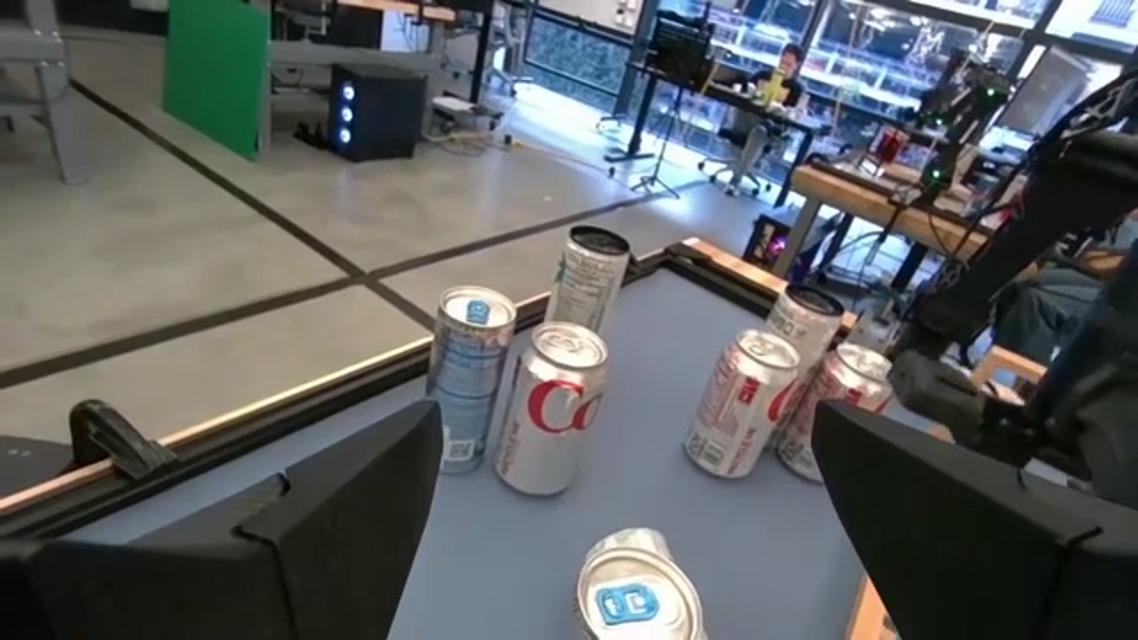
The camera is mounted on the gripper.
In the real world, how wide is the blue-tabbed can @ (475, 317)? Answer in a sentence. Answer: The blue-tabbed can @ (475, 317) is approximately 5.0 centimeters in width.
Which object is physically larger, the silver lid @ (566, 344) or the blue-tabbed can @ (475, 317)? Answer in a sentence. Answer: Size-wise, of the blue-tabbed can @ (475, 317) and the silver lid @ (566, 344), the bigger one is the blue-tabbed can.
Which sits further from the lens, the silver lid @ (566, 344) or the blue-topped can @ (637, 598)? Answer in a sentence. Answer: When the blue-topped can @ (637, 598) and the silver lid @ (566, 344) are compared by camera distance, the farther is the silver lid.
What distance separates the blue-tabbed can @ (475, 317) from the camera? Answer in a sentence. Answer: The z-distance from the camera to the blue-tabbed can @ (475, 317) is 38.8 centimeters.
Based on this photo, what's the distance between the silver lid @ (566, 344) and the blue-tabbed can @ (475, 317)? Answer in a sentence. Answer: The actual distance between the silver lid @ (566, 344) and the blue-tabbed can @ (475, 317) is close to 6.5 centimeters.
